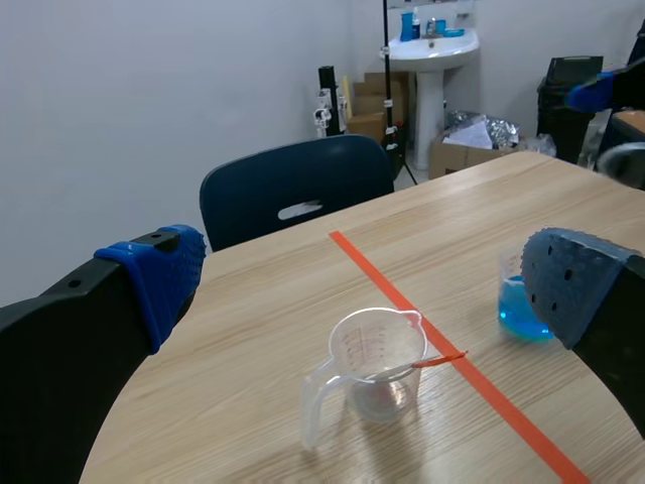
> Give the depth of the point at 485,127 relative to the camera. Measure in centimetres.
about 246.2 cm
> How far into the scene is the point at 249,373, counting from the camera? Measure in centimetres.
about 47.3 cm
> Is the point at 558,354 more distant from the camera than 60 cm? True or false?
false
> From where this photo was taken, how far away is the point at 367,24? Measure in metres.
about 2.535 m
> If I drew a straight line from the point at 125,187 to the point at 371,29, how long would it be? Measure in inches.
about 81.3 in
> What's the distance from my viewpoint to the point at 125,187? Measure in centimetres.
about 116.0 cm
